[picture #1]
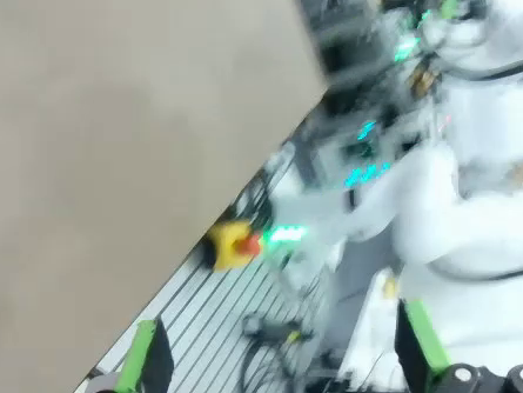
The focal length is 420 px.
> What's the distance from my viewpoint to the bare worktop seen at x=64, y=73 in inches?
16.6 in
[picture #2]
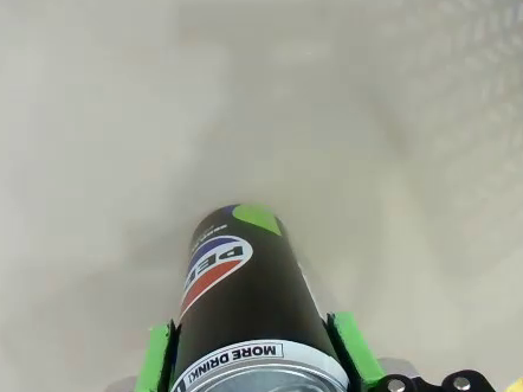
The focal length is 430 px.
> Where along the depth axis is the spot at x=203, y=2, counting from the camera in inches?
8.1 in
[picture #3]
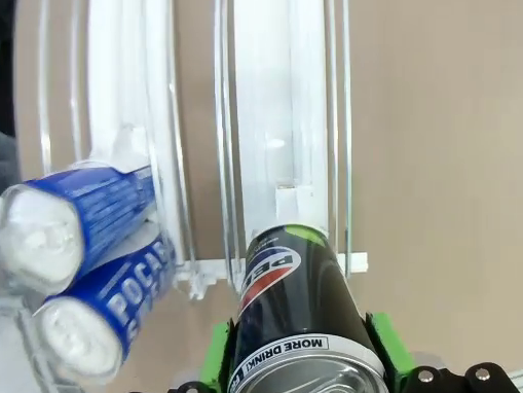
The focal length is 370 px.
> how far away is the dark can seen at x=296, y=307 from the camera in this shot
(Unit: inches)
4.9 in
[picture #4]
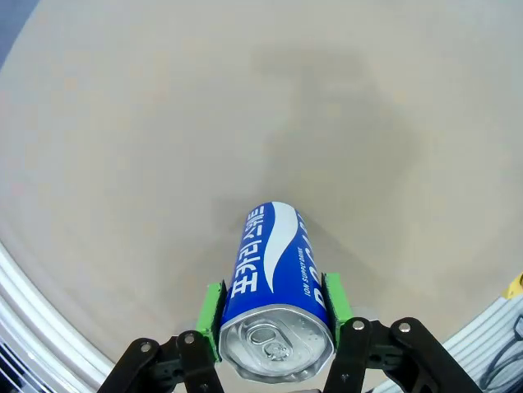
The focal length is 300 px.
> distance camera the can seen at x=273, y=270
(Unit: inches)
5.4 in
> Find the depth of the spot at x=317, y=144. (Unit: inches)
9.0 in
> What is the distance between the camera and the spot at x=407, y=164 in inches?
8.9 in
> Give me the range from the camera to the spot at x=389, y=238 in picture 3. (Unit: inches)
11.5 in
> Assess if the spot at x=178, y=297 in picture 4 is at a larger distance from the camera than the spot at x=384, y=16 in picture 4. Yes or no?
Yes
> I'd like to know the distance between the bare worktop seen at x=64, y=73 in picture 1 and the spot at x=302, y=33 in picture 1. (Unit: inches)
25.1 in
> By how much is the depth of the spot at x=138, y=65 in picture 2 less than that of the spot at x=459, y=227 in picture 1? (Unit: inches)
20.2 in
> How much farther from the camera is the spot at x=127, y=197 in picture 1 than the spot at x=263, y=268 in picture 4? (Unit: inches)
13.4 in
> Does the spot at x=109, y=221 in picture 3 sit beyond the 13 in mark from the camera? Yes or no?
No
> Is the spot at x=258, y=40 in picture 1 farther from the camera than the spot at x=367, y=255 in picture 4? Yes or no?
Yes
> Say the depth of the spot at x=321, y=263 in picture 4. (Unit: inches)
10.0 in
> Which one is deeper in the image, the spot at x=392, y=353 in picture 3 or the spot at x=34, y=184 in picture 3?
The spot at x=34, y=184 in picture 3
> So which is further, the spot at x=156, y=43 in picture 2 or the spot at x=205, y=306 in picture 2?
The spot at x=156, y=43 in picture 2
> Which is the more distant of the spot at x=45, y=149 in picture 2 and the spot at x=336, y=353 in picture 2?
The spot at x=45, y=149 in picture 2
